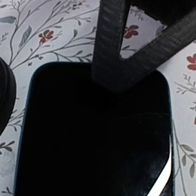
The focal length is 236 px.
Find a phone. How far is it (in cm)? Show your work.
Position in the image: (90, 170)
Endpoints: (15, 178), (170, 178)
Size in pixels = 170 − 15 = 155 px
Actual size ≈ 6.9 cm
Distance from the camera = focal length × actual size ÷ size in pixels = 236 × 6.9 ÷ 155 = 10.5 cm
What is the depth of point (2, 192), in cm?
14.5
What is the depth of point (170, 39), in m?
0.084
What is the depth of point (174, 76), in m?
0.158
